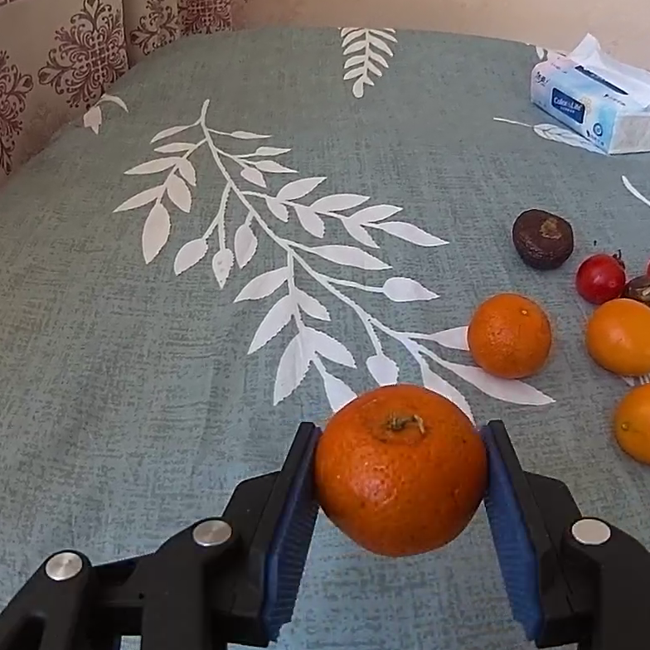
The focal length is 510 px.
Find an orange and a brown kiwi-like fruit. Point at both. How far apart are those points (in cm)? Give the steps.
Orange: pixel (399, 459), depth ≈ 9.4 cm
Brown kiwi-like fruit: pixel (541, 239), depth ≈ 28.6 cm
Gap across the image ≈ 10.6 cm
Depth gap = 28.6 - 9.4 = 19.2 cm
Distance = √(gap across the image² + depth gap²) = √(10.6² + 19.2²) = 21.9 cm
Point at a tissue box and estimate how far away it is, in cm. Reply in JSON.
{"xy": [569, 92], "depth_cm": 43.3}
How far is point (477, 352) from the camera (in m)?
0.226
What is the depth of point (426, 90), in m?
0.471
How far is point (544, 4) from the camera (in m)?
1.048
